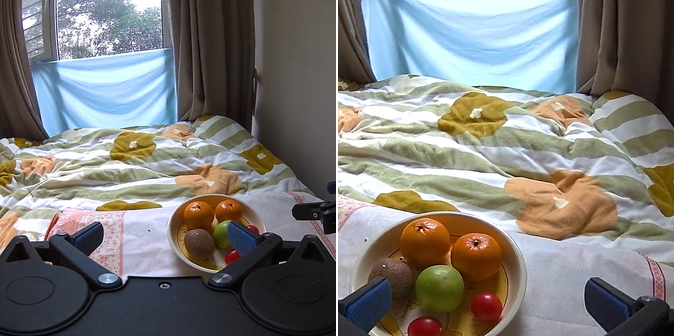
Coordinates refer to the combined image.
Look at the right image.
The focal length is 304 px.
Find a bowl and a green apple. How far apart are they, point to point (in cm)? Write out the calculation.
Bowl: at (519, 283), depth ~ 31.7 cm
Green apple: at (440, 288), depth ~ 29.5 cm
Gap in the image plane ~ 8.2 cm
Depth gap = 31.7 - 29.5 = 2.2 cm
Total distance = sqrt(gap in the image plane**2 + depth gap**2) = sqrt(8.2**2 + 2.2**2) = 8.5 cm
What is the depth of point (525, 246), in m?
0.402
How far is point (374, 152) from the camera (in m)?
0.917
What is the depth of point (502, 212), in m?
0.702
